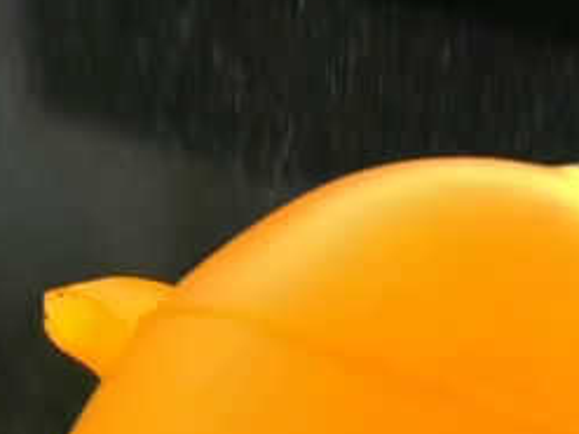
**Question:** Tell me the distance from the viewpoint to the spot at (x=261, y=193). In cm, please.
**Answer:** 24.7 centimetres.

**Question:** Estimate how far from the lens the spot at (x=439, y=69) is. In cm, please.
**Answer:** 26.6 centimetres.

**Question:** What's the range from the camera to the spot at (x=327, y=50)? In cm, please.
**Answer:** 27.3 centimetres.

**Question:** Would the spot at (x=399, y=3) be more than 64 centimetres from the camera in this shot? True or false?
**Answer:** False.

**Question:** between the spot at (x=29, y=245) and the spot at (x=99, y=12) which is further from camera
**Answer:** The spot at (x=99, y=12).

